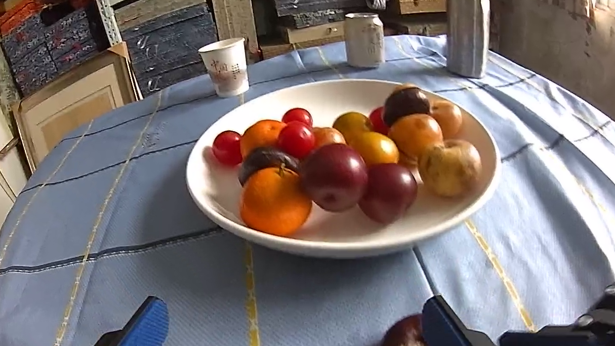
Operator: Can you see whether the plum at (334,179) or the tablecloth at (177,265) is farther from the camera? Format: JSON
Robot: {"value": "tablecloth"}
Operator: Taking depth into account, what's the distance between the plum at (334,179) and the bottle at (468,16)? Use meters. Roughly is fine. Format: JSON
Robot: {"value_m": 0.40}
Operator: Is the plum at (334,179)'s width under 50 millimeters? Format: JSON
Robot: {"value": true}
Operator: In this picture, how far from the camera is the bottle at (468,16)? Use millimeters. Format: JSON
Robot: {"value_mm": 342}
